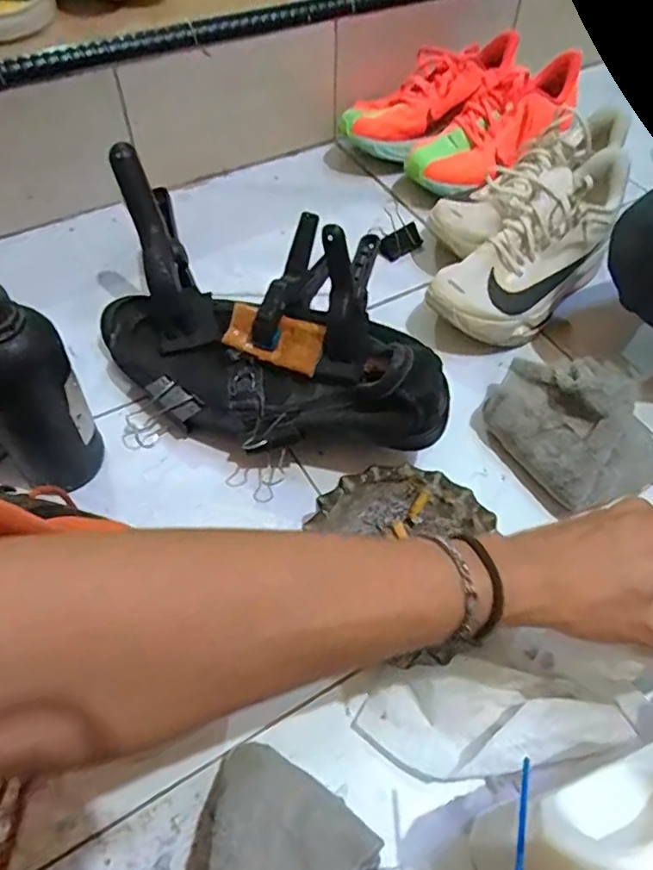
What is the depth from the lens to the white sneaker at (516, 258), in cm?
59.8
